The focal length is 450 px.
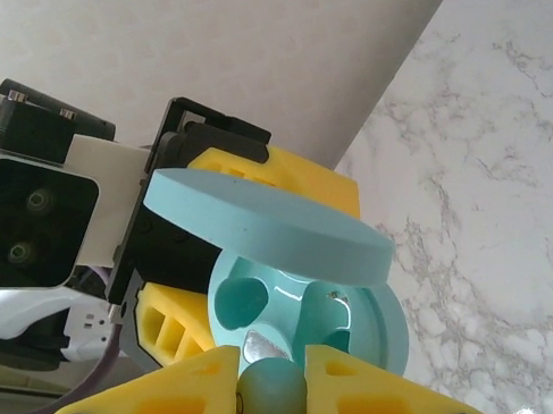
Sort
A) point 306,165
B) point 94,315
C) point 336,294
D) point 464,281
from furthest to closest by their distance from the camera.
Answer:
point 94,315 → point 464,281 → point 306,165 → point 336,294

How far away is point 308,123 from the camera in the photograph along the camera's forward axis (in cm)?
74.6

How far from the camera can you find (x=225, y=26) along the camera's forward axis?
62.4 centimetres

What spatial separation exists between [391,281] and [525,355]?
0.18 m

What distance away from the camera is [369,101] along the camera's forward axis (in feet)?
2.48

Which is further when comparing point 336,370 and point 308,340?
point 308,340

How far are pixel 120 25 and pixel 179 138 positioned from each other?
509 millimetres

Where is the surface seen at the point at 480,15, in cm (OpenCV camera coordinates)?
(25.7, -24.1, 55.8)

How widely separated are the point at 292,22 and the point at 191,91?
0.590ft

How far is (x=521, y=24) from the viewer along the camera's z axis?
49.9cm

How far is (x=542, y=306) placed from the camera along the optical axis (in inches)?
15.34

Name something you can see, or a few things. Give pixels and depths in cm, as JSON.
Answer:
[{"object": "teal earbud", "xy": [269, 408], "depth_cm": 8.0}]

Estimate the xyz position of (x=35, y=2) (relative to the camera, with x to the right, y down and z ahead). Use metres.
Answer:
(-0.299, -0.254, 0.541)

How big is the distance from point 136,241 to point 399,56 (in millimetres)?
666

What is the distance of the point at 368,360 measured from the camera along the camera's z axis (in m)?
0.10

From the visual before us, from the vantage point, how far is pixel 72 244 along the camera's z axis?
0.499 ft

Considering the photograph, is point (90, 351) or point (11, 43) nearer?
point (90, 351)

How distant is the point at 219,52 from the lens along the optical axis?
64.1 centimetres
